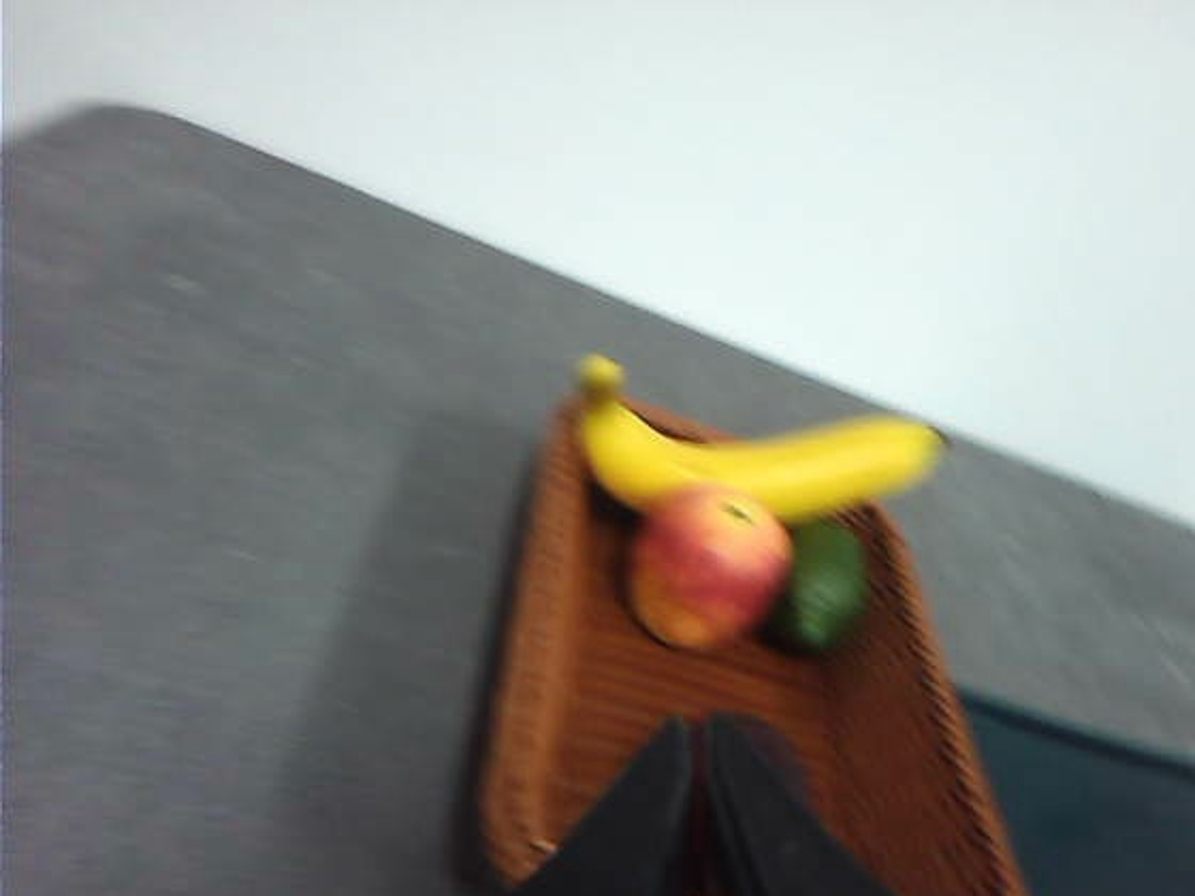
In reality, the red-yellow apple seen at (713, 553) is 7 cm wide.
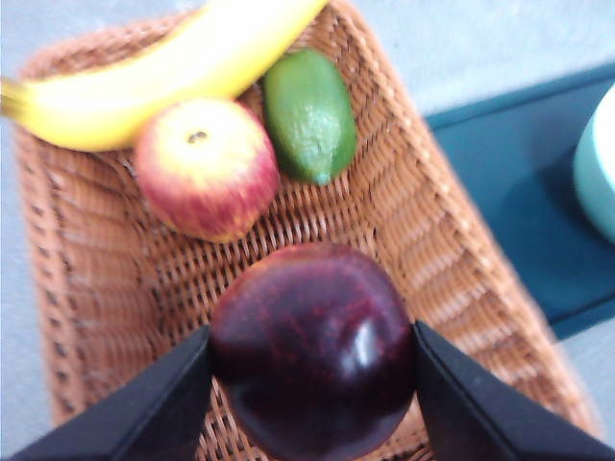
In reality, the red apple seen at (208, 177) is 7 cm wide.
